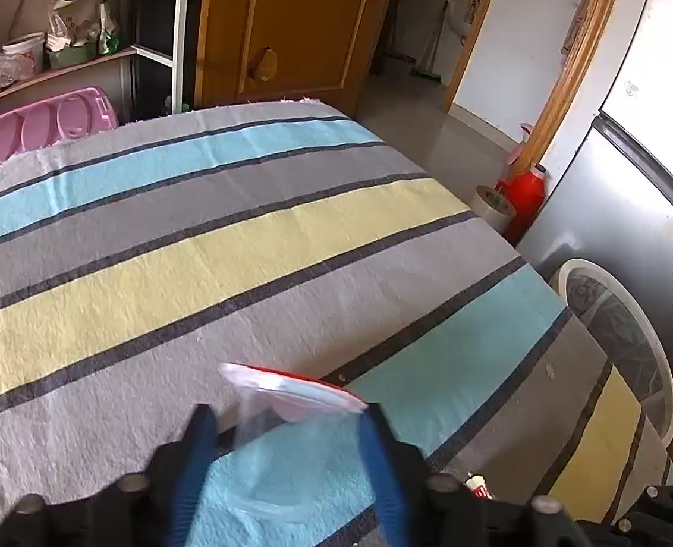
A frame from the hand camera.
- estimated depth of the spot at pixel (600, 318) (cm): 41
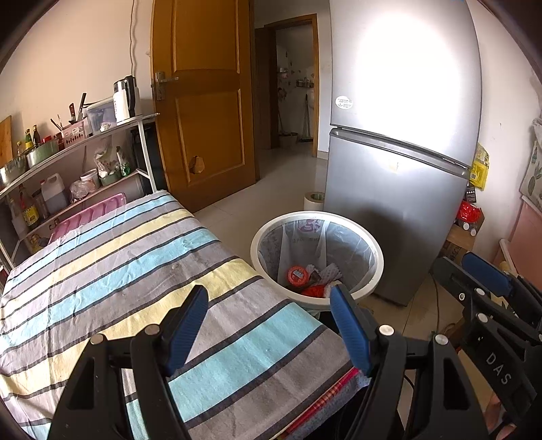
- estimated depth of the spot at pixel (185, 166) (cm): 123
